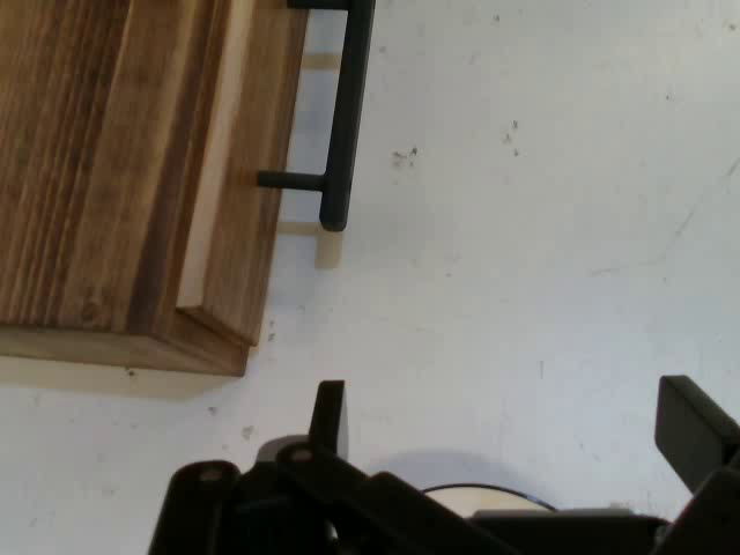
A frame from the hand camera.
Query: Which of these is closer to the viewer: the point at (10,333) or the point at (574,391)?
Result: The point at (10,333).
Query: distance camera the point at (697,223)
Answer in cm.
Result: 44.1 cm.
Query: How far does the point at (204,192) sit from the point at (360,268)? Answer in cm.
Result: 13.8 cm.
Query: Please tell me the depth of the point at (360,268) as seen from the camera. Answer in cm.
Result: 46.2 cm.
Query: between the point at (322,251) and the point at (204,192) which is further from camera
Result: The point at (322,251).
